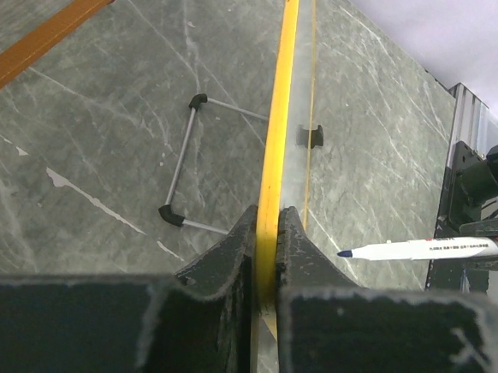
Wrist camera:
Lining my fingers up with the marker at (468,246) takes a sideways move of 0.095 m right.
